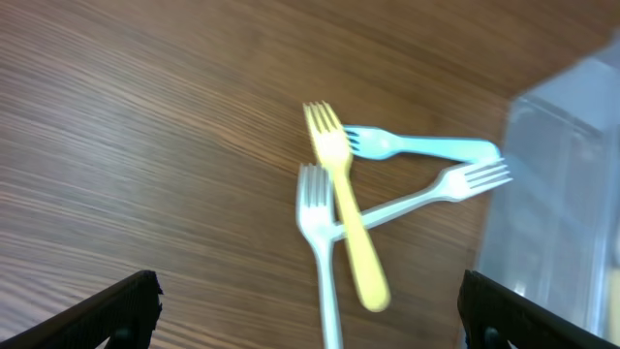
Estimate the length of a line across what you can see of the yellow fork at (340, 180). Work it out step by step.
Physical size ≈ 16.4 cm
Opposite edges: (318, 103), (380, 311)
Size in pixels = √((380 - 318)² + (311 - 103)²) = 217 px
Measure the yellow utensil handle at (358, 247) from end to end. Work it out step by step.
Physical size ≈ 10.4 cm
Opposite edges: (334, 174), (379, 310)
Size in pixels = √((379 - 334)² + (310 - 174)²) = 143 px
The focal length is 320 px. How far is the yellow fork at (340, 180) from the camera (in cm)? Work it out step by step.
Distance = focal length × physical size / size in pixels = 320 × 16.4 / 217 = 24.2 cm
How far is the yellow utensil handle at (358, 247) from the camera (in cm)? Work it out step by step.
Distance = focal length × physical size / size in pixels = 320 × 10.4 / 143 = 23.3 cm
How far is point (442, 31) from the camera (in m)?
0.30
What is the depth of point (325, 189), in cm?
24.0
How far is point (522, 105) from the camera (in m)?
0.30
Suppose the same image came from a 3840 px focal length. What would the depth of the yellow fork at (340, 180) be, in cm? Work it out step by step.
Distance = focal length × physical size / size in pixels = 3840 × 16.4 / 217 = 290.2 cm
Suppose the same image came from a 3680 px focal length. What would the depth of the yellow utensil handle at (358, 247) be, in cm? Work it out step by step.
Distance = focal length × physical size / size in pixels = 3680 × 10.4 / 143 = 267.6 cm
